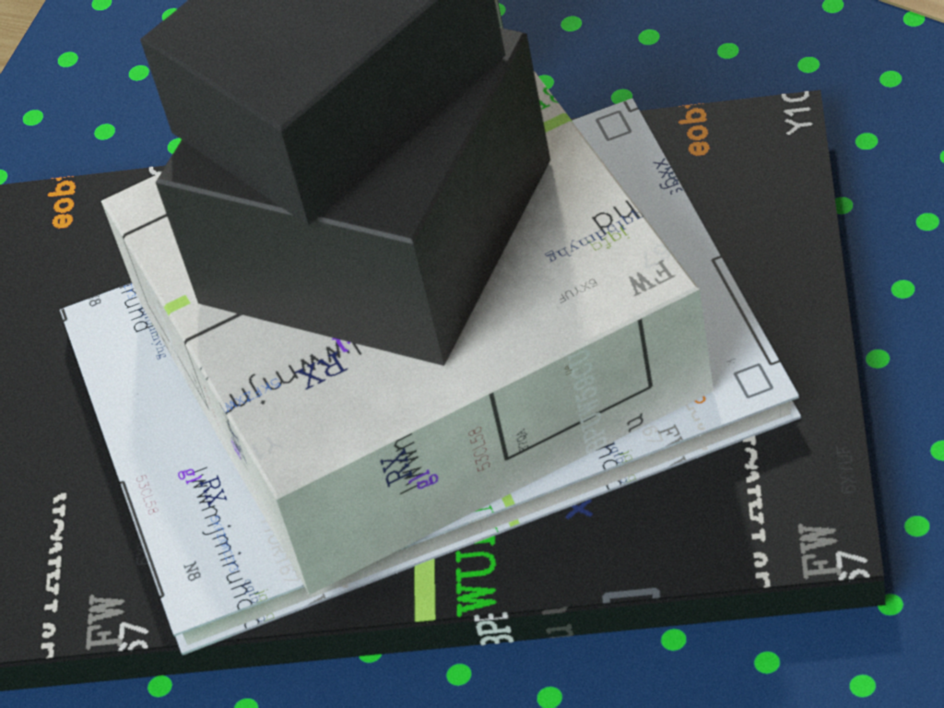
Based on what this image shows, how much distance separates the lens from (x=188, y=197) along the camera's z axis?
711mm

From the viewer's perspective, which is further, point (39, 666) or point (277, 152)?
point (39, 666)

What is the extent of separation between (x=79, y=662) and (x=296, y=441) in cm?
9.1

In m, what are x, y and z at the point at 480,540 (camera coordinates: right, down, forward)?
(0.002, 0.049, 0.759)

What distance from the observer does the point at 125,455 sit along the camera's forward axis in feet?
2.560

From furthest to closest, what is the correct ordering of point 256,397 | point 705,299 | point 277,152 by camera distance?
point 705,299, point 256,397, point 277,152

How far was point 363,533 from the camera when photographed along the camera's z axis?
73.5 cm

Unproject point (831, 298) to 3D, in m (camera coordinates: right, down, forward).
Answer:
(0.098, -0.015, 0.790)

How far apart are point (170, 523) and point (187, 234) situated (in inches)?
3.33

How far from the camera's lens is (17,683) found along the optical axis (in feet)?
2.506

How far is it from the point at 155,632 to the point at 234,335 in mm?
81

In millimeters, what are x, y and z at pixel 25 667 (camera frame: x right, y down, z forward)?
(-116, 82, 758)

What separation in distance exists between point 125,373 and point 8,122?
133mm

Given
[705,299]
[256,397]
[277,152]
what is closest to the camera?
[277,152]

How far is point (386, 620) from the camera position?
74.8 centimetres

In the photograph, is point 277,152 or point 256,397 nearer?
point 277,152

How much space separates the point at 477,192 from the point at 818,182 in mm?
137

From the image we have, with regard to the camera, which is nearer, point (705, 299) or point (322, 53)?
point (322, 53)

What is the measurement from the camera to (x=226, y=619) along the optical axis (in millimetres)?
748

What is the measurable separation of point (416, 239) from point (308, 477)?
0.220 ft

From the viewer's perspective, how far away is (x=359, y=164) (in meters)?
0.696

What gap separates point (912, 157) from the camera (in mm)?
833

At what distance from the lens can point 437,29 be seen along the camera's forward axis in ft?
2.271
